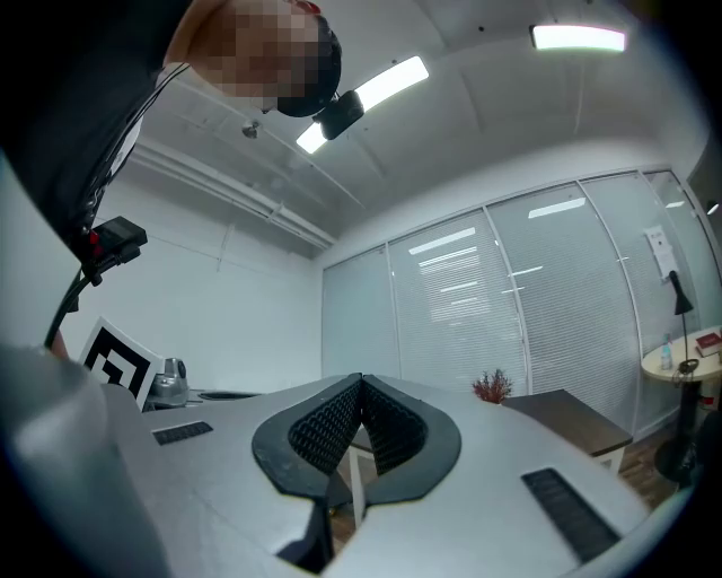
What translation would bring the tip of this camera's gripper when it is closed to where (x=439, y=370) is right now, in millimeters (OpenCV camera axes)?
(659, 640, 1202)

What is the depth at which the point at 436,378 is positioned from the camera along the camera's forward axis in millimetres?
1309

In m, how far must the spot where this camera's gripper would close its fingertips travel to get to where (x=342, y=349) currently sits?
1.99

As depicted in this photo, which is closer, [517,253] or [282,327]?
[517,253]

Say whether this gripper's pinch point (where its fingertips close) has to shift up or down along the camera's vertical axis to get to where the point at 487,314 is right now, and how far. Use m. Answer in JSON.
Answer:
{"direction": "down", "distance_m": 0.144}

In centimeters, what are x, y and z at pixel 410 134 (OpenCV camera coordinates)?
(61.5, -203.8, 173.9)

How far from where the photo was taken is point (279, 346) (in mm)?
1841

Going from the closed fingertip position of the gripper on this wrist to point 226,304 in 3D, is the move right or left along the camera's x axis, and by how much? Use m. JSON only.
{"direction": "left", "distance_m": 1.449}

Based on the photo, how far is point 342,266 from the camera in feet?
7.54

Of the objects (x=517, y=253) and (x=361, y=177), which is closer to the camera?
(x=517, y=253)

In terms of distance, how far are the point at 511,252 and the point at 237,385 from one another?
2.83m

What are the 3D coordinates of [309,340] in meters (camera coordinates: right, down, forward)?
(-0.710, 0.669, 2.154)

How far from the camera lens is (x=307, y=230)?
217.8 centimetres

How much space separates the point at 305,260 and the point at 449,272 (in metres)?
2.03

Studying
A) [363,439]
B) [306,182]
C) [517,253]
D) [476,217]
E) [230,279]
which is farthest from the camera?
[306,182]

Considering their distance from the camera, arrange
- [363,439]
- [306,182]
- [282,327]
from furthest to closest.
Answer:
[306,182]
[282,327]
[363,439]

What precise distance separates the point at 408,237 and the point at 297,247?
168.5 centimetres

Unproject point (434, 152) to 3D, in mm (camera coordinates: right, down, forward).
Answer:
(944, -1807, 1792)

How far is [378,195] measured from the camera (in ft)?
7.21

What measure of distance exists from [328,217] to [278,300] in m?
1.64

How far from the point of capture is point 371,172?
7.266 feet

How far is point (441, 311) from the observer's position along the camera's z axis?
142.4 centimetres

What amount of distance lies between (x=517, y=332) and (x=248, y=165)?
3.62 meters

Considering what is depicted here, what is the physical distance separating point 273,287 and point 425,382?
6.582 ft

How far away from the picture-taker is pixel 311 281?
2503 millimetres

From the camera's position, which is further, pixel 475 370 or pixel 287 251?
pixel 287 251

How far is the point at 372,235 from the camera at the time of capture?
6.856 ft
